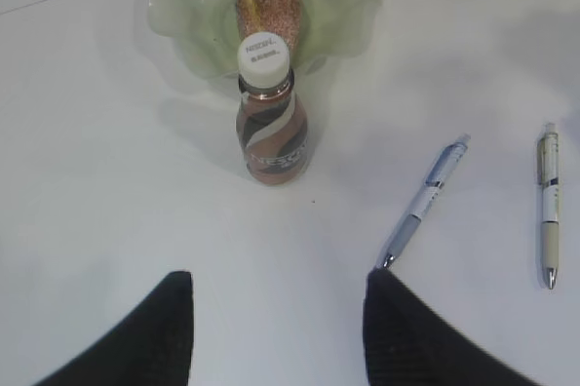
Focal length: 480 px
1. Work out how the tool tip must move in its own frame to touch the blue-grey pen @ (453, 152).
right: 6.3 in, down: 2.3 in, forward: 12.1 in
